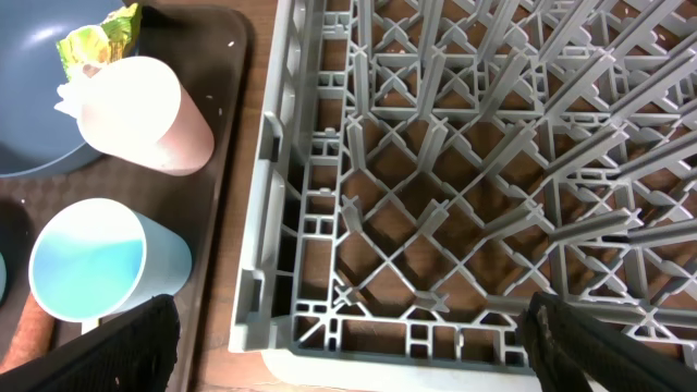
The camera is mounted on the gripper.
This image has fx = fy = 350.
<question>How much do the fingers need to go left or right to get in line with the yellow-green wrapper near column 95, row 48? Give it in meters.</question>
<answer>left 0.233 meters</answer>
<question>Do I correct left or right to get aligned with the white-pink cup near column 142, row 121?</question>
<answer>left</answer>
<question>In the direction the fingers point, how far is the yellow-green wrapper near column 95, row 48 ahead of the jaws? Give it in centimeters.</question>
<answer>roughly 27.8 centimeters</answer>
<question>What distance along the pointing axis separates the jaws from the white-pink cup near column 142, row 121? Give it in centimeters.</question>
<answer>roughly 19.7 centimeters</answer>
